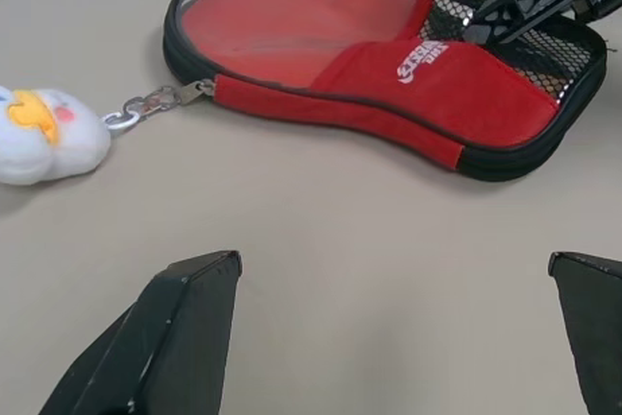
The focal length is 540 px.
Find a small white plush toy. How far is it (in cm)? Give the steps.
Location: (14, 136)
Endpoints: (25, 183), (32, 91)
Apparent size = √((32 − 25)² + (183 − 91)²) = 92 px
Real size ≈ 4.2 cm
Depth = focal length × real size / apparent size = 540 × 4.2 / 92 = 24.7 cm
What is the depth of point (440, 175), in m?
0.26
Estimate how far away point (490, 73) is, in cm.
27.1
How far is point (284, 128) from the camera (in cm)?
28.6
